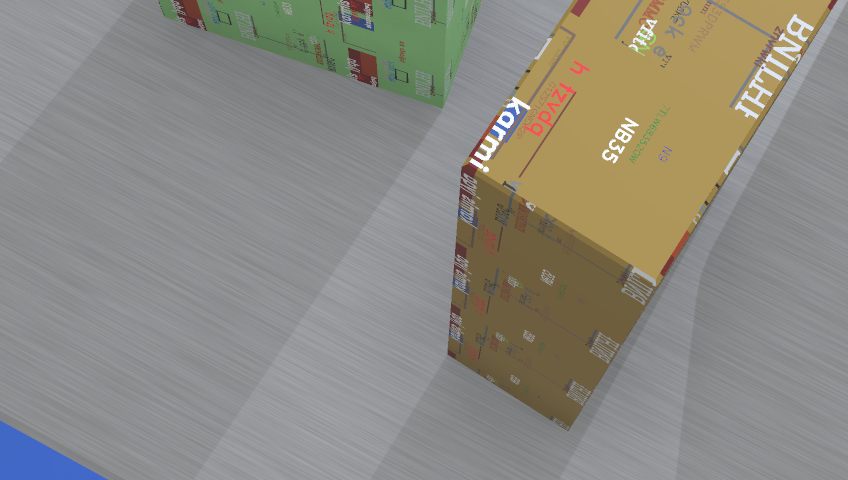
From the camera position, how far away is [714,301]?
45.2 cm

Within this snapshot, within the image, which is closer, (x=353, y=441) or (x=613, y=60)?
(x=613, y=60)

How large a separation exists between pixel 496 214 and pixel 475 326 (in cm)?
10.1

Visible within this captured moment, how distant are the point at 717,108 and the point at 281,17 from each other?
18.5cm

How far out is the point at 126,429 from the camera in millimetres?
443

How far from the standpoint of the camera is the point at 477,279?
0.35 metres

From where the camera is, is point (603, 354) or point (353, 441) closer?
point (603, 354)

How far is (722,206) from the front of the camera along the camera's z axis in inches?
18.05

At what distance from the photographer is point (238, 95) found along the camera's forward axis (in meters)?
0.47

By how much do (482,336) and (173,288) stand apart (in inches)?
3.98

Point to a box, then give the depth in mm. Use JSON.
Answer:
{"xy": [606, 180], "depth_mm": 278}

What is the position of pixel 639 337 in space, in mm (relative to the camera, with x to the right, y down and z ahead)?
(59, 27, 449)

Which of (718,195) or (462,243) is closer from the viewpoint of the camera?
(462,243)

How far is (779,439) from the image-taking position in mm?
442

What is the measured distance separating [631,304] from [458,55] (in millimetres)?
179

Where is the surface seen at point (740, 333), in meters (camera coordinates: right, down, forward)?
(0.087, 0.026, 0.449)

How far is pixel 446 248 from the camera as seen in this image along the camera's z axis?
0.46 metres

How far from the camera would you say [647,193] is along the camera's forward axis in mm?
277
